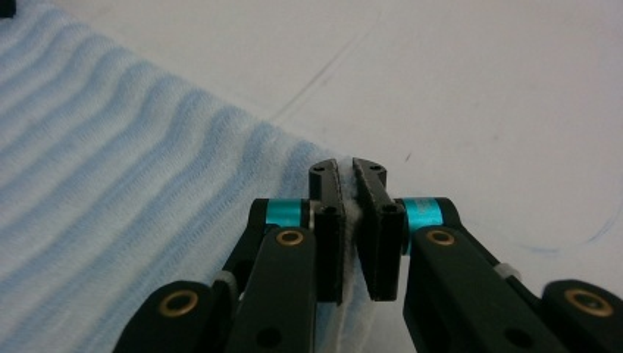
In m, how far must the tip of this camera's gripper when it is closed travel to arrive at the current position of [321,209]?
0.04

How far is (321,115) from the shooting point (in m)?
0.15

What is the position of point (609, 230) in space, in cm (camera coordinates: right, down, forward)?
(10.9, 1.9, 11.5)

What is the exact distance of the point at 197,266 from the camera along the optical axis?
0.312 feet

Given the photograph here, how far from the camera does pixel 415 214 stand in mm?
80

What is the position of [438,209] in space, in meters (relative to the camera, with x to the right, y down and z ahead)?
(0.032, 0.008, 0.080)

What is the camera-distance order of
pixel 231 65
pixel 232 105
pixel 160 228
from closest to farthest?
pixel 160 228
pixel 232 105
pixel 231 65

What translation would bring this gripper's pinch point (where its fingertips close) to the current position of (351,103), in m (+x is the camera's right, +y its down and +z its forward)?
(0.010, -0.043, 0.037)

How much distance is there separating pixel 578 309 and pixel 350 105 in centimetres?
11.5

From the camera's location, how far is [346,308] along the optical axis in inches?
3.79

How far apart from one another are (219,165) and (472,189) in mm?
99

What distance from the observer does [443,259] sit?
0.06 m

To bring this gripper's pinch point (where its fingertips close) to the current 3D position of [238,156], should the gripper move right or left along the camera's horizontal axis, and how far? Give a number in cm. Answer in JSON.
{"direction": "left", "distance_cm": 3.6}

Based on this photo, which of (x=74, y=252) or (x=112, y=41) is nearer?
(x=74, y=252)

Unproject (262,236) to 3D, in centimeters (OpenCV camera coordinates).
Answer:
(-1.2, 1.4, 7.7)

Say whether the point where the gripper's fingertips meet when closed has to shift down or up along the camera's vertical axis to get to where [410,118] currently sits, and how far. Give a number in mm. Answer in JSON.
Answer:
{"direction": "up", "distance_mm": 35}

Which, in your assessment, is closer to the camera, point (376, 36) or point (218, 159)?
point (218, 159)

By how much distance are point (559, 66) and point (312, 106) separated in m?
0.12

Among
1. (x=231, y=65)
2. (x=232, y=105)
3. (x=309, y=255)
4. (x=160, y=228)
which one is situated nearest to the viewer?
(x=309, y=255)

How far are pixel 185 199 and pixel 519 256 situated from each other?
11.9 cm

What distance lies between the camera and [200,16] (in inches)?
7.40

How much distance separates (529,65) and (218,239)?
0.547 feet

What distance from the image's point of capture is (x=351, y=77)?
15.8 centimetres

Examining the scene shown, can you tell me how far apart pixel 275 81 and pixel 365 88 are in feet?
0.14

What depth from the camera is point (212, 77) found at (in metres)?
0.16

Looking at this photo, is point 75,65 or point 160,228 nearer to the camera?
point 160,228

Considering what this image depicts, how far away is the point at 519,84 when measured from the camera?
0.15m
